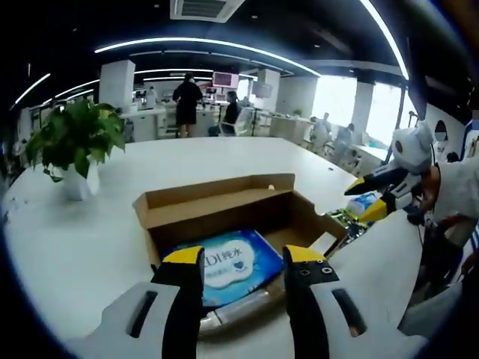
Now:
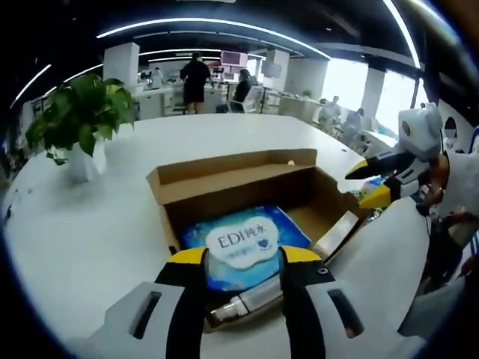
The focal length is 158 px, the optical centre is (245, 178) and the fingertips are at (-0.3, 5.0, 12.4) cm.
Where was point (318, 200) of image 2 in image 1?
[296, 223]
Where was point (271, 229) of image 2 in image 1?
[247, 251]
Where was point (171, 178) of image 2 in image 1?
[157, 203]
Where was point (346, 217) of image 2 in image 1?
[322, 238]
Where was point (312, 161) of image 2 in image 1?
[290, 186]
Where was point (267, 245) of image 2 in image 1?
[242, 267]
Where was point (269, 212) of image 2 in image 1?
[246, 236]
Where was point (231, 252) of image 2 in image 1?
[209, 272]
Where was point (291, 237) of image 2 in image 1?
[267, 259]
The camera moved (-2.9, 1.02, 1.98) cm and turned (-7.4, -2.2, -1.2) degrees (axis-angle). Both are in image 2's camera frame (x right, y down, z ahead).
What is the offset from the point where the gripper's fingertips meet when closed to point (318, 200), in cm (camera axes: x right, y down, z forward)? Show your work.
Match in image 1: (296, 223)
Lens distortion: too large to triangulate
Depth by eye ~ 30.7 cm
Right of the camera ~ 15.5 cm
Down from the camera ~ 4.8 cm
Offset = (right, down, depth) - fingertips = (15.5, 4.8, 30.7) - (-0.3, 5.0, 12.4) = (15.8, -0.2, 18.3) cm
Between the fingers? no
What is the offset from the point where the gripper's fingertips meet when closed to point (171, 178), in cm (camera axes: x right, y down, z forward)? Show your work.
Match in image 1: (157, 203)
Lens distortion: too large to triangulate
Depth by eye ~ 31.1 cm
Right of the camera ~ -15.6 cm
Down from the camera ~ 0.0 cm
Offset = (right, down, depth) - fingertips = (-15.6, 0.0, 31.1) - (-0.3, 5.0, 12.4) = (-15.3, -5.0, 18.7) cm
Between the fingers? no
